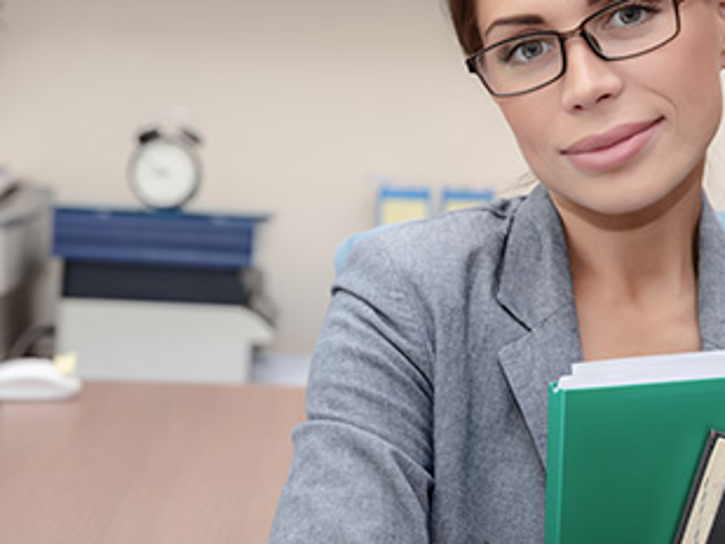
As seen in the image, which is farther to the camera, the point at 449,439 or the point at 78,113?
the point at 78,113

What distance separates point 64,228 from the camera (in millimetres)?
2192

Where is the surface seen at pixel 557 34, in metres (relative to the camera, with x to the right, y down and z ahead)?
(0.14, -0.17, 1.00)

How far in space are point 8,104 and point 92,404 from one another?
1.13 metres

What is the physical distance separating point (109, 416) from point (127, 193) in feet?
3.60

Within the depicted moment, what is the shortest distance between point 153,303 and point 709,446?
1443 mm

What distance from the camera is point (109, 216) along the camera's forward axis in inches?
86.5

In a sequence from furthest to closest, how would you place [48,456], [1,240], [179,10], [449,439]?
[179,10] → [1,240] → [48,456] → [449,439]

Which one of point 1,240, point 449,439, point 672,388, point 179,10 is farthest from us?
point 179,10

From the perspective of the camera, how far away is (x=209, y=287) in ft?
7.21

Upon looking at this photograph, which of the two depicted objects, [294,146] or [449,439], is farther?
[294,146]

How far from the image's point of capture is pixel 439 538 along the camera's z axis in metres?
1.00

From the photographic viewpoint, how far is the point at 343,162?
8.45ft

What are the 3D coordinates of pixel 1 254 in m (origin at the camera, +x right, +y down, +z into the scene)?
(-0.55, -0.03, 2.14)

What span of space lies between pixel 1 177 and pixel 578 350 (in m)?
1.57

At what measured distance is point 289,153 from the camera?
2571 mm

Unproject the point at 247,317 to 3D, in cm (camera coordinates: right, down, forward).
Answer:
(-18, 7, 218)

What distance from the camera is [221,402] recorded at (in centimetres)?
161

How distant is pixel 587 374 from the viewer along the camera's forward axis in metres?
0.86

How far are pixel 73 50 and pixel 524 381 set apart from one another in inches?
67.6

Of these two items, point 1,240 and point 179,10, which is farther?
point 179,10

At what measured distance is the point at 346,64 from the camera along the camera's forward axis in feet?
8.38

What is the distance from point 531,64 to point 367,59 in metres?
1.56
